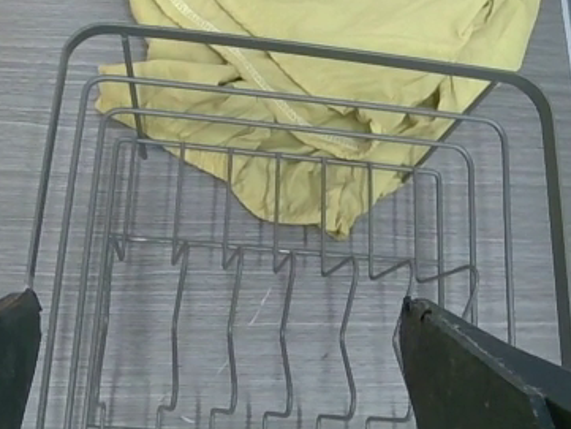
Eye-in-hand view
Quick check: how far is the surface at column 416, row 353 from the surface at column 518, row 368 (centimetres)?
About 3.9 cm
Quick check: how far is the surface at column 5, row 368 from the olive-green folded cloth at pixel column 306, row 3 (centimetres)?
About 33.9 cm
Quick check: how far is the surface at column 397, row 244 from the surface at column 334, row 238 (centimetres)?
About 4.3 cm
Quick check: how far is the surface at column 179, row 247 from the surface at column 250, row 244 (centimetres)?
About 4.5 cm
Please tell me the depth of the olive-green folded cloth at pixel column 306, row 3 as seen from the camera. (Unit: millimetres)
About 409 mm
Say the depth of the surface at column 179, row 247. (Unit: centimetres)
About 38.5 cm
